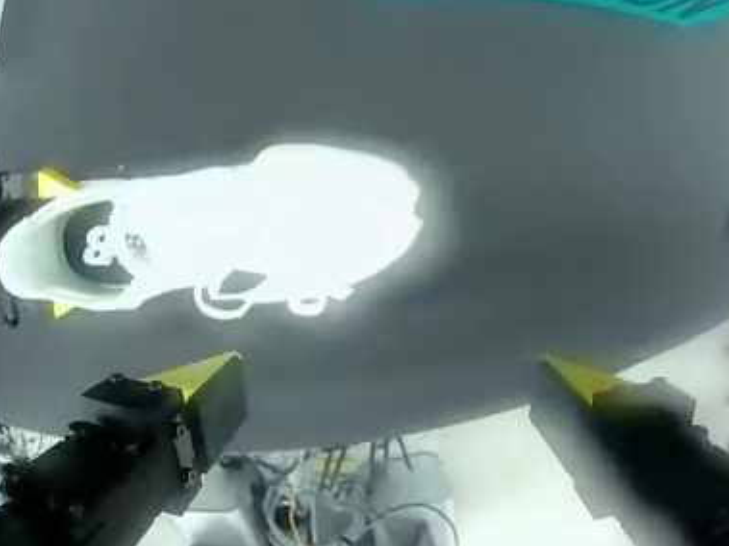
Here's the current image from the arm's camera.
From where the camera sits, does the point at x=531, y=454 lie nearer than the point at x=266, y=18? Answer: nope
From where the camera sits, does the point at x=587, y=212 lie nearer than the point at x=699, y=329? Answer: yep
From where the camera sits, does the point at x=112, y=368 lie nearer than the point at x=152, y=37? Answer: nope
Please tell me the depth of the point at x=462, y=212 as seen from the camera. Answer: 31.7 centimetres
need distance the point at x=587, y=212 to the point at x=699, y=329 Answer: 26.4 centimetres
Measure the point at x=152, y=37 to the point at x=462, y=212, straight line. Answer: 29.8 centimetres
